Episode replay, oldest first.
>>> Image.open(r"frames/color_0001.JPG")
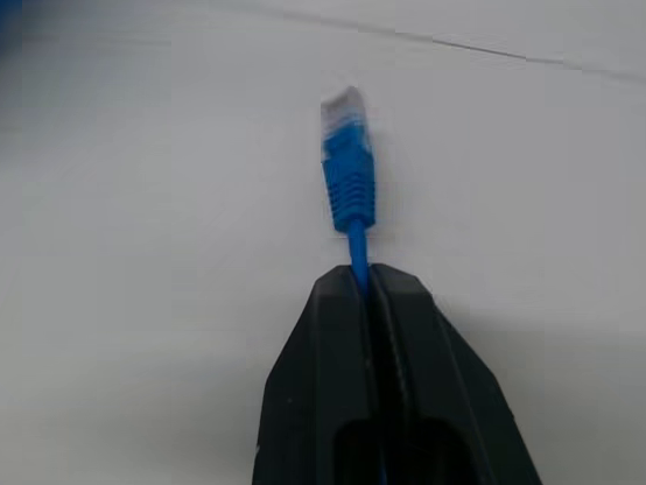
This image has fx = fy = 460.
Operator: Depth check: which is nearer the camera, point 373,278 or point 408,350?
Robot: Point 408,350 is nearer the lens.
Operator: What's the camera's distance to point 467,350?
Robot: Roughly 2.7 in.
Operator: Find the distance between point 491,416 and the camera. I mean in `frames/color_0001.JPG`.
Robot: Close to 2.4 in.
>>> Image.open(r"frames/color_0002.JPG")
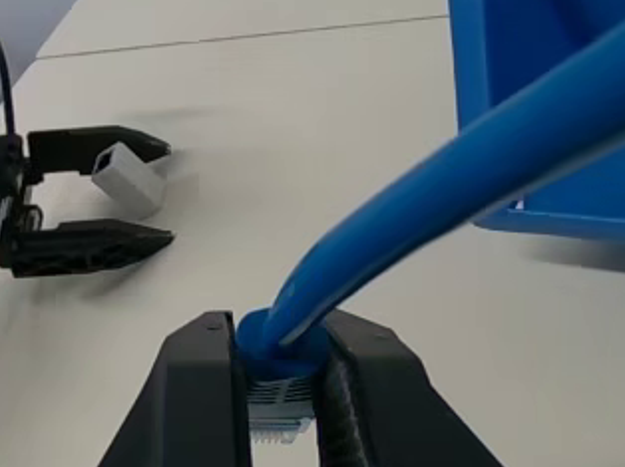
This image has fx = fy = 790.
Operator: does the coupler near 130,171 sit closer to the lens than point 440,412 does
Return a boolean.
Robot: false
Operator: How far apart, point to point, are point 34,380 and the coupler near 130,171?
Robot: About 4.4 in.
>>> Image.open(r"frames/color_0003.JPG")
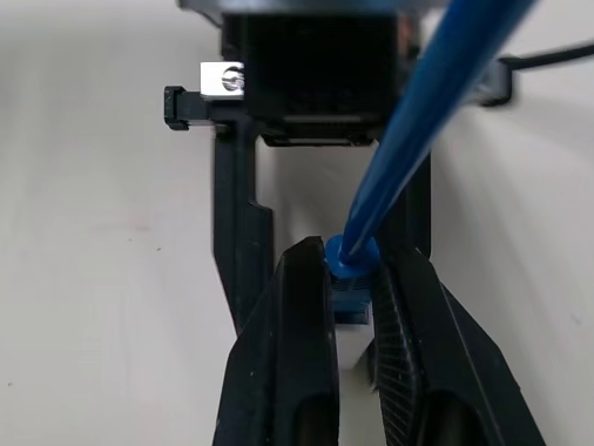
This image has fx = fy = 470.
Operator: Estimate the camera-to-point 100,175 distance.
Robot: Roughly 7.2 in.
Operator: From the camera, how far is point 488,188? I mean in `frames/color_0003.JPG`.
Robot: Depth: 7.1 in.
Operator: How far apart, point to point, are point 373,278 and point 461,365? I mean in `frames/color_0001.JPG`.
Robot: I'd say 1.0 in.
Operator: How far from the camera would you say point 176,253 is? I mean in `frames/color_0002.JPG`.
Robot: Roughly 14.2 in from the viewpoint.
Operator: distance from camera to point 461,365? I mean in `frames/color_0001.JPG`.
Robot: I'd estimate 2.6 in.
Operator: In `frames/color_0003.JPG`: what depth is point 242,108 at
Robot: Depth: 4.7 in.
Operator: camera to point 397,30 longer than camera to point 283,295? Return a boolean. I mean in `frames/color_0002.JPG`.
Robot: true
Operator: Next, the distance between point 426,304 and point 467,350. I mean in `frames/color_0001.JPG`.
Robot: Estimated: 0.4 in.
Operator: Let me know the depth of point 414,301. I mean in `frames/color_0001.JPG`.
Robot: Roughly 2.9 in.
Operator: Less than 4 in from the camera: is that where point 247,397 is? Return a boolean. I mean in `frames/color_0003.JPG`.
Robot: true
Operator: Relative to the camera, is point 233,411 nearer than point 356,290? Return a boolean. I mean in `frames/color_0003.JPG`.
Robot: true
